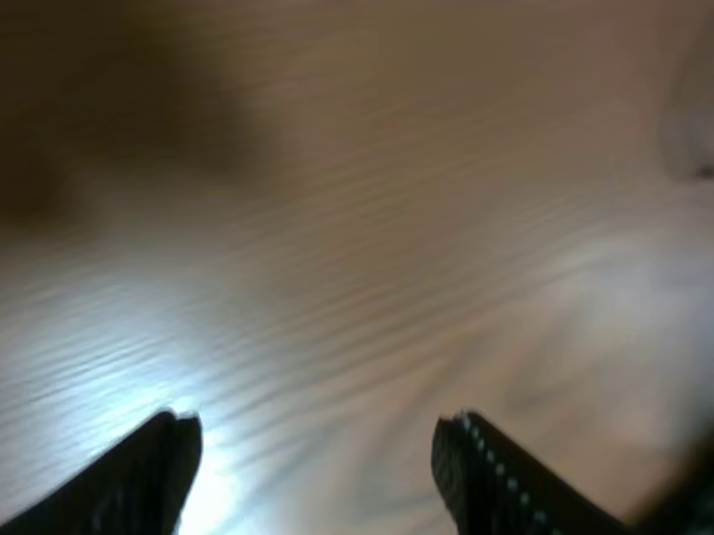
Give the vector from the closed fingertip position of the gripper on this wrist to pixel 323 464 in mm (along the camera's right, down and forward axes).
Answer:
(-5, 46, 101)

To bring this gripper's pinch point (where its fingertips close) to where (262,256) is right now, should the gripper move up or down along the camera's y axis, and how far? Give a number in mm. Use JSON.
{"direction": "up", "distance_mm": 38}

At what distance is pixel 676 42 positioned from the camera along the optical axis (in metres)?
0.274

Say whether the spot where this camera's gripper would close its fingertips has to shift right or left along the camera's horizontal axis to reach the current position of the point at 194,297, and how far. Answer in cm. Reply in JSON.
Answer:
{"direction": "left", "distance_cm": 4.5}

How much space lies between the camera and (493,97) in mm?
209

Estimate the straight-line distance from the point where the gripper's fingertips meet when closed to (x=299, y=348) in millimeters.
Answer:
86

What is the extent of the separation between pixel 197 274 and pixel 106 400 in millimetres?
48

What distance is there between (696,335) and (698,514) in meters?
0.130

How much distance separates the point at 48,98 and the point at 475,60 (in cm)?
15.7

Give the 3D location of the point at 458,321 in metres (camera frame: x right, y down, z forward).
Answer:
(0.045, 0.024, 0.222)

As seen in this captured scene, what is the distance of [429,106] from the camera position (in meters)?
0.192

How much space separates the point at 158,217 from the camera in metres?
0.144

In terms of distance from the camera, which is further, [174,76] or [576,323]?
[576,323]

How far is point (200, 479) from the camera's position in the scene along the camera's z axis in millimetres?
167

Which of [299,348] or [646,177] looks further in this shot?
[646,177]

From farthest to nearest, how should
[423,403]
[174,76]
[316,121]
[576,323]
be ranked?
[576,323] > [423,403] > [316,121] > [174,76]

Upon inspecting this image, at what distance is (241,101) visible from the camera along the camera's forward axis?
0.152 m

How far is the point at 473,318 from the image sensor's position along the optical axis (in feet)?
0.744

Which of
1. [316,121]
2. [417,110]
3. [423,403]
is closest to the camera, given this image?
[316,121]

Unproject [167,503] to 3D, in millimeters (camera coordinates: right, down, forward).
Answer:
(-33, 41, 82)

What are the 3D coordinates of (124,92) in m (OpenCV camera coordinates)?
(-0.067, -0.050, 0.133)

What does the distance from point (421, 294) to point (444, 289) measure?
0.012 m

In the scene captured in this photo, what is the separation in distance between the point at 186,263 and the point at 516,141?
0.154m

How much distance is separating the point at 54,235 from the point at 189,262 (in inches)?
1.54

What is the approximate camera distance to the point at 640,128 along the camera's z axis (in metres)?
0.270

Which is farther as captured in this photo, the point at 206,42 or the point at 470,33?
the point at 470,33

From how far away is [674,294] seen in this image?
1.056 ft
